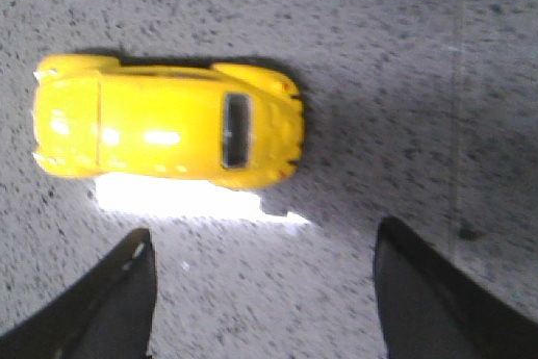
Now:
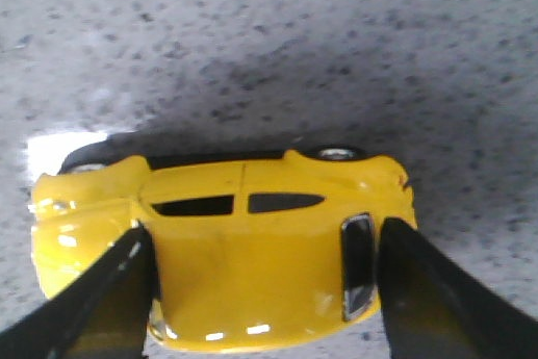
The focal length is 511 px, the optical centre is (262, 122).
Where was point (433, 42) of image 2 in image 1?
[353, 2]
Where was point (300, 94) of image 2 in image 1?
[254, 29]
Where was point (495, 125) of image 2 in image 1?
[395, 70]
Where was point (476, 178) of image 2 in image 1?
[377, 110]
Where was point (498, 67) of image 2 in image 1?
[400, 26]
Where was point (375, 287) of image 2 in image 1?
moved
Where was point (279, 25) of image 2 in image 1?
out of view
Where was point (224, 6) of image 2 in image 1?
out of view
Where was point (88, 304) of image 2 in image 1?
on the gripper
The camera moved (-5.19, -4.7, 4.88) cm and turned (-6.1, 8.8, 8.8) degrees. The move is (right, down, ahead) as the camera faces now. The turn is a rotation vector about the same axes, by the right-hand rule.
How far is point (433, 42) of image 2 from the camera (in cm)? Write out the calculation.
In image 1: (353, 2)
Lens distortion: small
With the camera's turn undone = (353, 2) rotated by (6.1, -8.8, -8.8) degrees = (252, -62)
Disparity in x = 252 - 433 = -181 px
Pixels from centre = 252 - 262 = -10 px
Depth = (focal length * move right - pixels from centre * move ahead) / disparity = (511 * (-5.19) - (-10) * 4.88) / (-181) = (-2652.09 - (-48.8)) / (-181) = -2603.29 / (-181) = 14.4 cm
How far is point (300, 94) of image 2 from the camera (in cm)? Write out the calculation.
In image 1: (254, 29)
Lens distortion: small
With the camera's turn undone = (254, 29) rotated by (6.1, -8.8, -8.8) degrees = (155, -22)
Disparity in x = 155 - 300 = -145 px
Pixels from centre = 155 - 262 = -107 px
Depth = (focal length * move right - pixels from centre * move ahead) / disparity = (511 * (-5.19) - (-107) * 4.88) / (-145) = (-2652.09 - (-522.16)) / (-145) = -2129.93 / (-145) = 14.7 cm
